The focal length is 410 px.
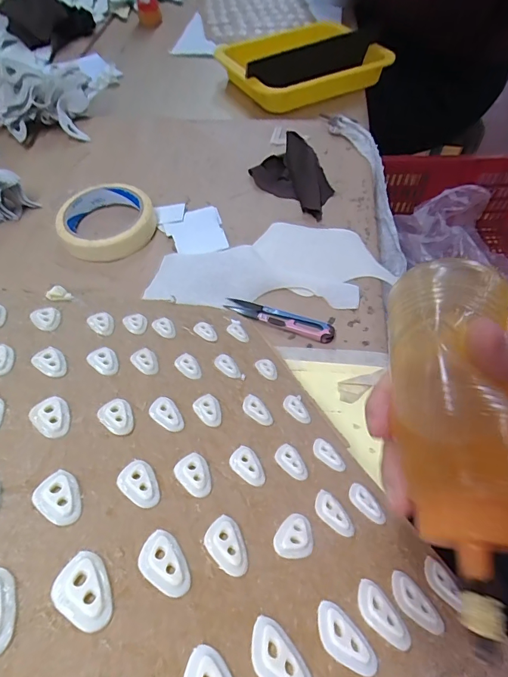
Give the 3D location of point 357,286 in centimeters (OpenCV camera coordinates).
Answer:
(9.9, -4.9, 38.8)

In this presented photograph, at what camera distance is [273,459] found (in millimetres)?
227

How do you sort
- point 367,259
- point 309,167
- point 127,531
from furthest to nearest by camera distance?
point 309,167
point 367,259
point 127,531

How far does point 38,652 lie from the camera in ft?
0.387

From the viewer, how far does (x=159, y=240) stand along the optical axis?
0.425 meters

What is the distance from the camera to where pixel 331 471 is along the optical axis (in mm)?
234

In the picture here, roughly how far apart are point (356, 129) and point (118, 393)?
470 millimetres

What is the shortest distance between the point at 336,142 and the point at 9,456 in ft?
1.664

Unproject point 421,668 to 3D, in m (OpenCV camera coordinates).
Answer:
(0.063, 0.123, 0.152)

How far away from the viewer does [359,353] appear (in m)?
0.352

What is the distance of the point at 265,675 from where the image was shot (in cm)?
13.1

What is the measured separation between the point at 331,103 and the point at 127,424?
2.198 feet

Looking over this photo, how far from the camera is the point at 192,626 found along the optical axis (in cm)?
13.7

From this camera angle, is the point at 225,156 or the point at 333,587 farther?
the point at 225,156

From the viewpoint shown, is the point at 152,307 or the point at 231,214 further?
the point at 231,214

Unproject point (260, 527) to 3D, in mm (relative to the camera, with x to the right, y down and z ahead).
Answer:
(3, 85, 182)

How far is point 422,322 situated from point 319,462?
4.40 inches

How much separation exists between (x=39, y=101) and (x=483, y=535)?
62.6cm

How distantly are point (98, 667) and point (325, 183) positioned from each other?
18.04 inches

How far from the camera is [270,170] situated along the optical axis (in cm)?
48.3

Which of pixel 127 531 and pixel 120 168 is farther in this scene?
pixel 120 168

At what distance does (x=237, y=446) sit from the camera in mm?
225

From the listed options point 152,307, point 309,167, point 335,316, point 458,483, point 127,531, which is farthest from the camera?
point 309,167
